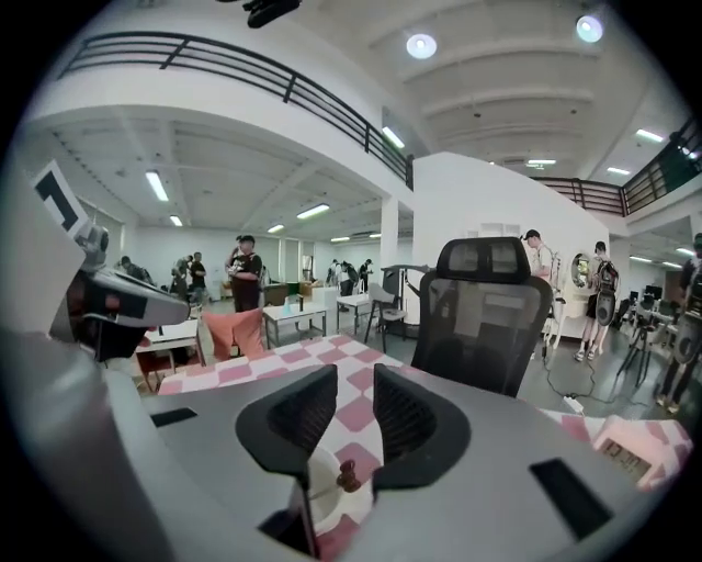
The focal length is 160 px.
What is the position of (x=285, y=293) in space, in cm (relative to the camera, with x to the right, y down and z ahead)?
(-227.4, 34.3, 511.8)

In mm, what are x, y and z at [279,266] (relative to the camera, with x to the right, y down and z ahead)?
(-3324, -726, 6772)

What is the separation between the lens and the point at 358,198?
12.059ft

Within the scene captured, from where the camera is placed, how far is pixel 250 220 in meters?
4.583

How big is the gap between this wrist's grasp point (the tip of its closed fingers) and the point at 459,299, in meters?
0.667

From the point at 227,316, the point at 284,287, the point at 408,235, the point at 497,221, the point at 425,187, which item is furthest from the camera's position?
the point at 408,235

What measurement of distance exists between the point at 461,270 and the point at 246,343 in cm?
218.6

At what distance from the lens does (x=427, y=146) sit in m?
4.411

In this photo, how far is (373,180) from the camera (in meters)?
2.467

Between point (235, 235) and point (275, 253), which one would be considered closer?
point (235, 235)

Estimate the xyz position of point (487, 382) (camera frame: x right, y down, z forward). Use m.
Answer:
(0.485, 0.368, 0.464)

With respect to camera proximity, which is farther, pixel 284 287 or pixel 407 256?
pixel 407 256

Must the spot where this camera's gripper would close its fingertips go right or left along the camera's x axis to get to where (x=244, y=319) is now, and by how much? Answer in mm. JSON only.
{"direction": "left", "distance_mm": 1234}

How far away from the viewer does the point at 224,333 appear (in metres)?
1.489

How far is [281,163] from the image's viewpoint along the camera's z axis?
217.2 centimetres

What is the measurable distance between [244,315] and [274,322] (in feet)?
1.176

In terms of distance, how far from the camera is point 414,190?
3583 millimetres

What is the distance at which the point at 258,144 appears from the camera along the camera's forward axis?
65.47 inches

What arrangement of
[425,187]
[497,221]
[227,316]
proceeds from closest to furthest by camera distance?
[227,316]
[497,221]
[425,187]

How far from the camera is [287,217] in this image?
5.014m

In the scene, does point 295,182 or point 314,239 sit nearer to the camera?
point 295,182

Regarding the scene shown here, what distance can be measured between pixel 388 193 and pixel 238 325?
3109 mm

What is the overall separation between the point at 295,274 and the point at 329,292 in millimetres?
2275

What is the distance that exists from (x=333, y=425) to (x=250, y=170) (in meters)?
3.475

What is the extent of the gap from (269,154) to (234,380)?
2825 millimetres

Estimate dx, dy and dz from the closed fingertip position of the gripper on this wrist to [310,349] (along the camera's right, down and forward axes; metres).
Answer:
(-0.144, 0.169, 0.416)

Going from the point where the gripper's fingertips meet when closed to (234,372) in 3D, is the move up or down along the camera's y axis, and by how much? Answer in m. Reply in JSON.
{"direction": "down", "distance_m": 0.181}
